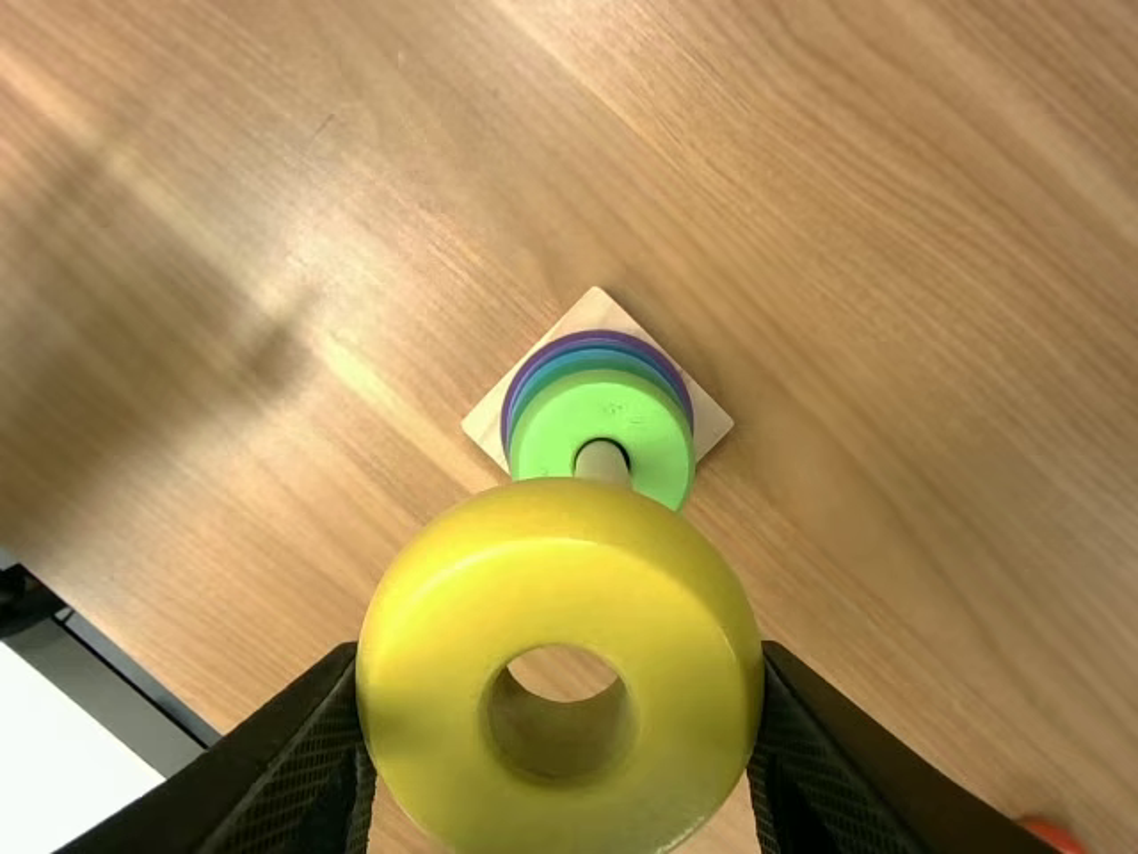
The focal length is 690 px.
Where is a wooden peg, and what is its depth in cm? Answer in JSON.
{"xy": [603, 463], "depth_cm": 18.2}
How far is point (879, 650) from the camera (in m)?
0.322
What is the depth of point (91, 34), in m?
0.298
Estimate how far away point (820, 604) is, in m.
0.320
